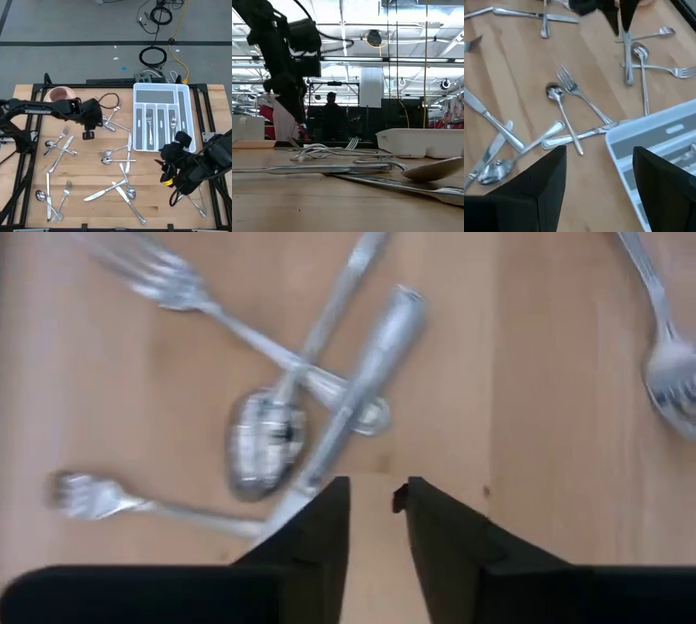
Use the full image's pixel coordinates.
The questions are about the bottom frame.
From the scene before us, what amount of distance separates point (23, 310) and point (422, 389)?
242mm

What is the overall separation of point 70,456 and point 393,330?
197mm

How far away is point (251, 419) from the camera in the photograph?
18.1cm

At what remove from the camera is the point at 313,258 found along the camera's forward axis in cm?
18.7

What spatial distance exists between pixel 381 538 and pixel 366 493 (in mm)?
23

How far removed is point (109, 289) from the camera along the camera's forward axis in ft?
0.668

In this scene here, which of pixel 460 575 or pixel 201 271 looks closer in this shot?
pixel 460 575

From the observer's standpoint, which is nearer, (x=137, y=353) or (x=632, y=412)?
(x=632, y=412)

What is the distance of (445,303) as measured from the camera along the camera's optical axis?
17.6 centimetres

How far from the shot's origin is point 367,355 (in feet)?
0.580

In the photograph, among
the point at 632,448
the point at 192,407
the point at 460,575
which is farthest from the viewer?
the point at 192,407

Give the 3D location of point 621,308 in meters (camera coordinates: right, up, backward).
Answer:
(0.127, 0.058, -0.163)

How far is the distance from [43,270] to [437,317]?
23.5 centimetres

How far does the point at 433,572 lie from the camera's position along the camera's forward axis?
0.083m

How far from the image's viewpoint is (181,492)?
0.191 meters

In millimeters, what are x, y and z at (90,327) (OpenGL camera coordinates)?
(-152, 61, -204)

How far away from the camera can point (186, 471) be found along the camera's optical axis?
191 mm
